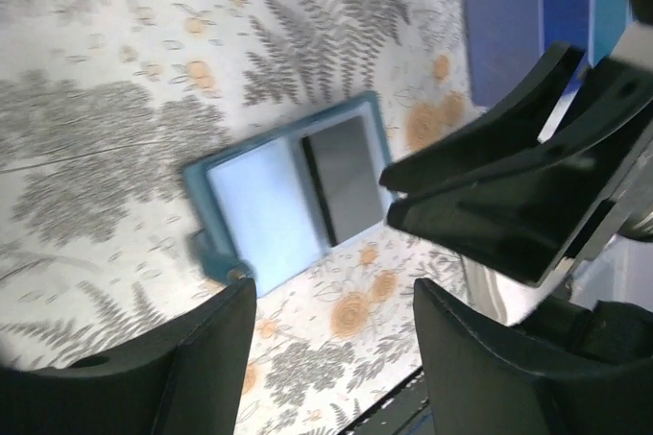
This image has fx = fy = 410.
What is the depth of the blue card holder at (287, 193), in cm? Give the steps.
True span ≈ 10.0 cm
Edge pixels: (268, 130), (320, 259)
Span in the image = √((320 - 268)² + (259 - 130)²) = 139 px
Distance from the camera = focal length · true span / span in the image = 410 · 10.0 / 139 = 29.5 cm
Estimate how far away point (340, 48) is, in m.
0.29
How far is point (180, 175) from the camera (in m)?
0.25
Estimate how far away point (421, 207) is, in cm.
20.1
